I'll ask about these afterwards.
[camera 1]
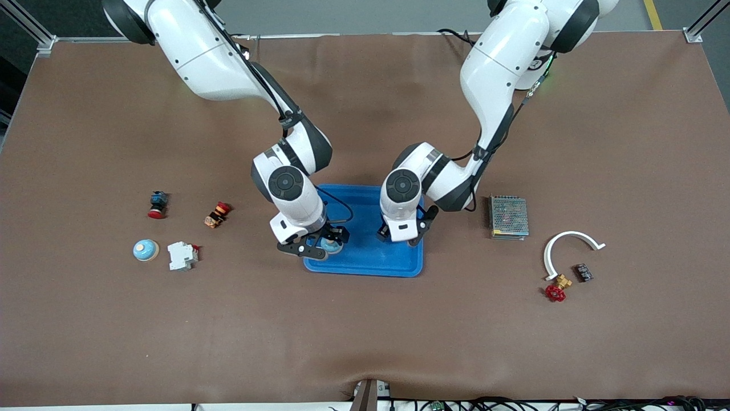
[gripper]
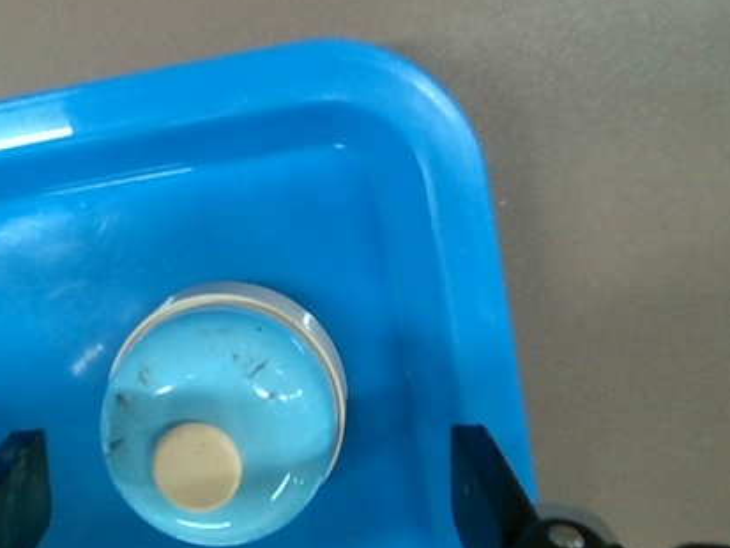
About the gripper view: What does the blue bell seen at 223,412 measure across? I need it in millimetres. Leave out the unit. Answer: 60
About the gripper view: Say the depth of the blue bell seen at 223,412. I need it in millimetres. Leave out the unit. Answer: 153
